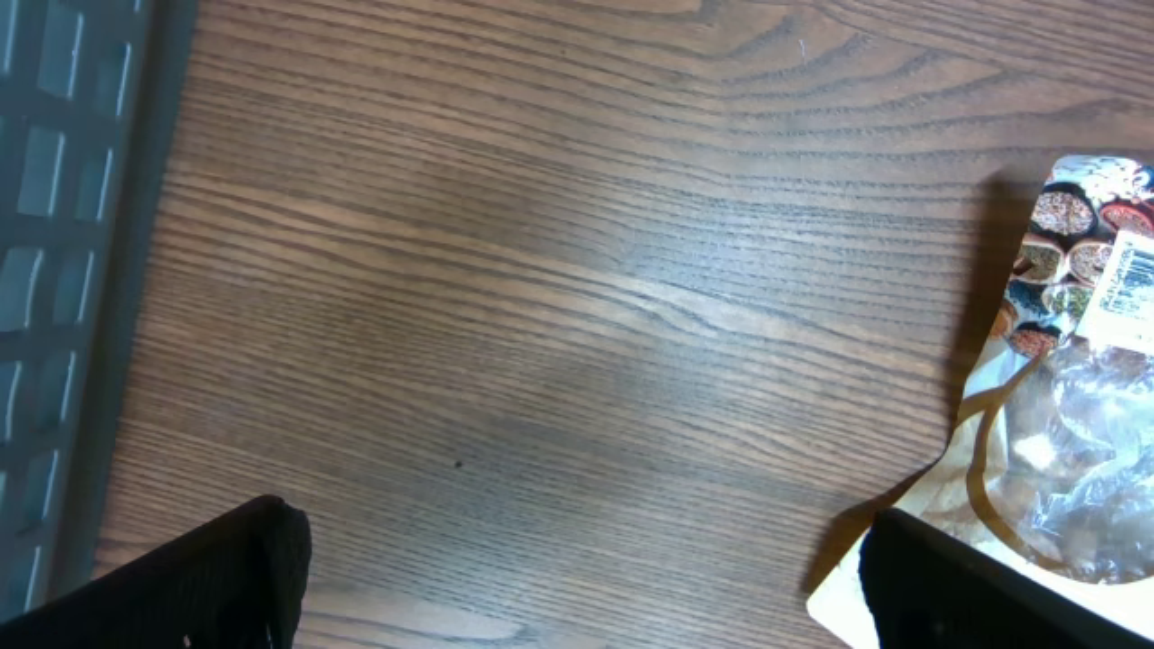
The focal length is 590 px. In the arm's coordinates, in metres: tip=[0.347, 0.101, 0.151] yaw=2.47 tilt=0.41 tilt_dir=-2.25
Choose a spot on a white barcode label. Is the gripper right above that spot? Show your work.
White barcode label: pixel (1115, 323)
Spot straight below the gripper: (575, 388)
Error right in the picture ≈ 0.189 m
Error up in the picture ≈ 0.032 m
Picture right, in the arm's axes = (cos(yaw), sin(yaw)) = (cos(2.47), sin(2.47)) = (-0.783, 0.622)
Picture up, in the arm's axes = (-sin(yaw), cos(yaw)) = (-0.622, -0.783)
Move = error right × picture right + error up × picture up = 0.189 × (-0.783, 0.622) + 0.032 × (-0.622, -0.783) = (-0.168, 0.093) m
Target = tip + move = (0.347, 0.101) + (-0.168, 0.093) = (0.179, 0.194) m
Distance to move = √((-0.168)² + 0.093²) = 0.192 m
Lined up (within 0.02 m)? 0.192 ≥ 0.02, so no
